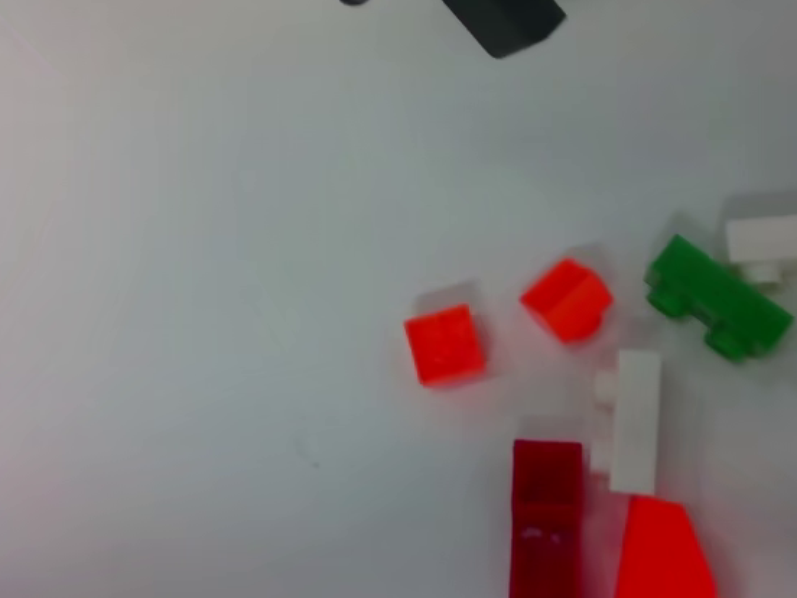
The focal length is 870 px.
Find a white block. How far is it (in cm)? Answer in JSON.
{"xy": [628, 389], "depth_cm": 19.4}
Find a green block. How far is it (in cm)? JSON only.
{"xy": [689, 286], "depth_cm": 19.6}
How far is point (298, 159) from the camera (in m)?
0.223
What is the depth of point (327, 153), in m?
0.222
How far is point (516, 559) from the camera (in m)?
0.194
